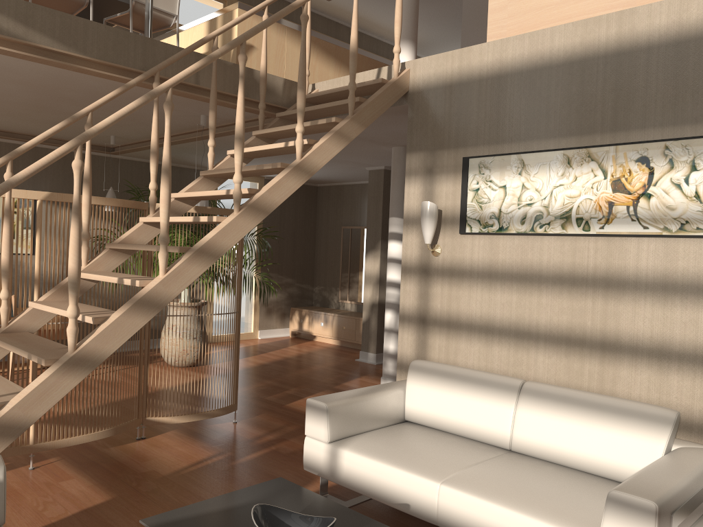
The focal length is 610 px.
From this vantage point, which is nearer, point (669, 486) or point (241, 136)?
point (669, 486)

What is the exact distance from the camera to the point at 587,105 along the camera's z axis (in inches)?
131

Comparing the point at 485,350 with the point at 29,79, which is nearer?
the point at 485,350

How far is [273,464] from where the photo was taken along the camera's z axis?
3.85m

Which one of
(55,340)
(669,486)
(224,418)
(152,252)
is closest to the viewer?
(669,486)

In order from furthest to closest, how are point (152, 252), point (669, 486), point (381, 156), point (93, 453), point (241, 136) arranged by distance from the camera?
point (381, 156)
point (152, 252)
point (93, 453)
point (241, 136)
point (669, 486)

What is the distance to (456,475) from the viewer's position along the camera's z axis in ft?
8.88

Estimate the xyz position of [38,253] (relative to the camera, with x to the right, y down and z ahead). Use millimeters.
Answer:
(-1832, -58, 3560)

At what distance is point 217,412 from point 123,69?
8.08ft

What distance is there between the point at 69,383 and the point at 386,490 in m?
1.50

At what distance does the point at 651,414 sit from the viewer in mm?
2677

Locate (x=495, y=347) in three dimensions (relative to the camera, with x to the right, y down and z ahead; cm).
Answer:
(88, 51, 371)

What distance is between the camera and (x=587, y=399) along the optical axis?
288 cm

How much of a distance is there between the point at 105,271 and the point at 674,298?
3145mm

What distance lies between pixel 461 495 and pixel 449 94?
8.27ft

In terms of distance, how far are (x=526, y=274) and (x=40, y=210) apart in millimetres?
2871

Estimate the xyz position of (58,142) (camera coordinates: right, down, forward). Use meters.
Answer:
(-3.29, -1.36, 6.83)

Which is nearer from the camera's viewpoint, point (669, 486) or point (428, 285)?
point (669, 486)

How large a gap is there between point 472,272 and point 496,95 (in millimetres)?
1099

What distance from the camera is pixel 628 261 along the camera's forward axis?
125 inches

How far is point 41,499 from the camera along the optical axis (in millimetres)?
3186

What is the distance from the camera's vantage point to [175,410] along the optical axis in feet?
16.4

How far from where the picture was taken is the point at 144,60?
395cm
